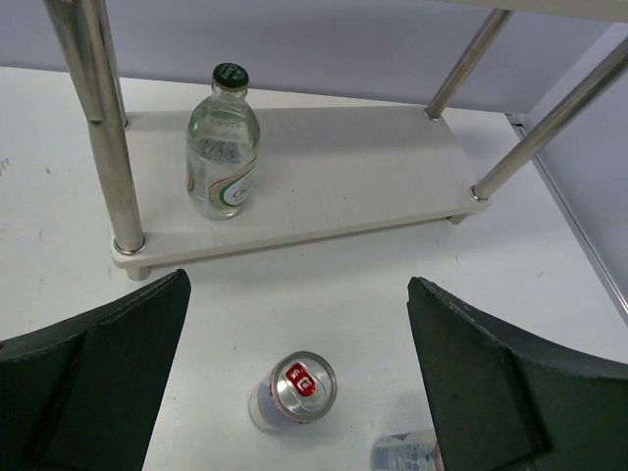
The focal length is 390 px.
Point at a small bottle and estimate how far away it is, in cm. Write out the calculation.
Position in the image: (223, 128)
Endpoints: (186, 140), (258, 140)
Apparent size = 258 - 186 = 72 px
True size ≈ 6.2 cm
Distance = focal length * true size / apparent size = 390 * 6.2 / 72 = 33.6 cm
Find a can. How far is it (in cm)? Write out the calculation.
Position in the image: (295, 394)
Endpoints: (269, 371), (317, 419)
Apparent size = sqrt((317 - 269)^2 + (419 - 371)^2) = 68 px
True size ≈ 4.9 cm
Distance = focal length * true size / apparent size = 390 * 4.9 / 68 = 28.1 cm
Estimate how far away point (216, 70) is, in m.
0.291
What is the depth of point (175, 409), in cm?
37.4
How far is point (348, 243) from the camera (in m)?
0.527
